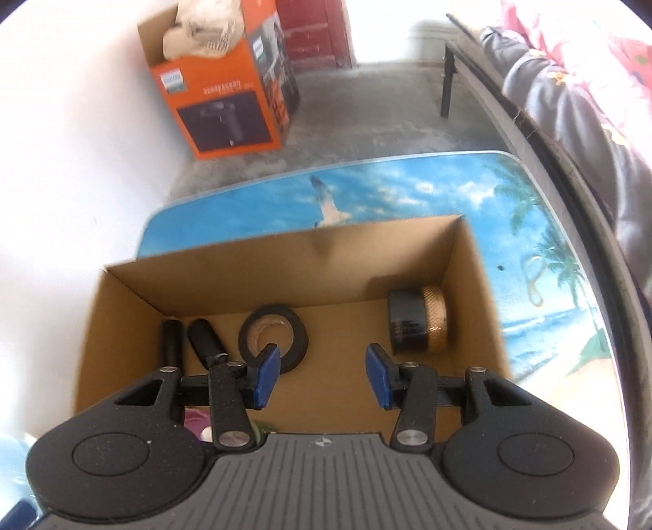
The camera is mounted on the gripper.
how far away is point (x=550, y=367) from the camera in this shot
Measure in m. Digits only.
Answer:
0.220
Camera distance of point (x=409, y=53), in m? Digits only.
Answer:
1.370
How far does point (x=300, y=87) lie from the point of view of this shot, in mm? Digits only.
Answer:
1420
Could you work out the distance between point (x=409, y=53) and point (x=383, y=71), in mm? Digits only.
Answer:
222
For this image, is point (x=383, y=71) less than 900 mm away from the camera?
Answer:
no
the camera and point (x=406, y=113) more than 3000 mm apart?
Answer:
no
